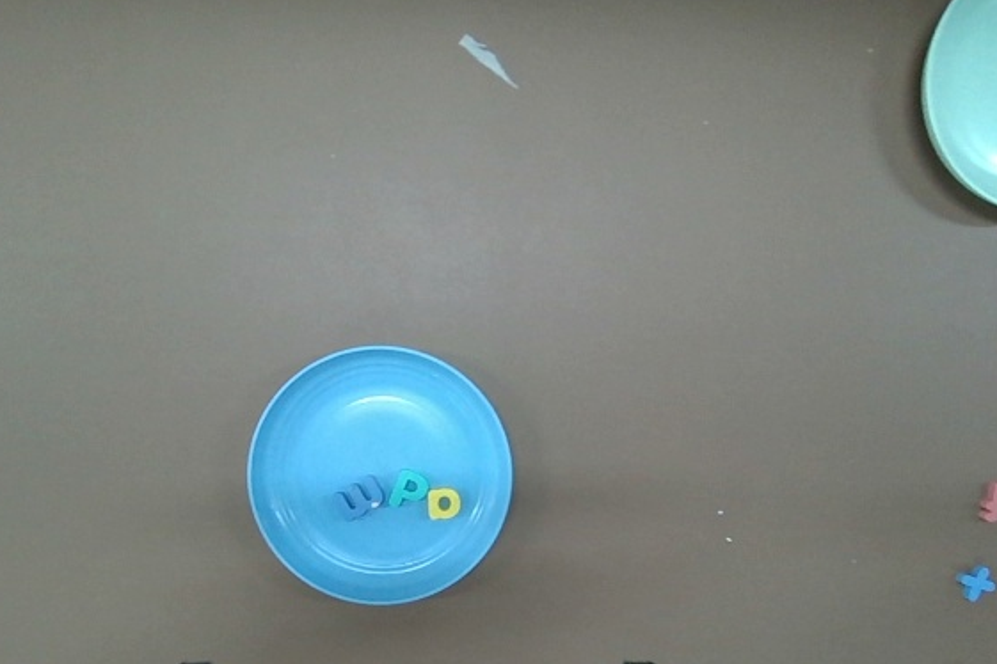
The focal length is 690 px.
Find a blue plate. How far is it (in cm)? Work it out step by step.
Pixel: (370, 418)
Opposite edges: (247, 474), (510, 474)
Span in the image = 510 − 247 = 263 px
True span ≈ 19.7 cm
Depth = focal length × true span ÷ span in the image = 690 × 19.7 ÷ 263 = 51.7 cm
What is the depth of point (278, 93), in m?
0.506
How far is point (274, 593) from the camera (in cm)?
54.7
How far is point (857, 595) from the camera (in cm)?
56.8
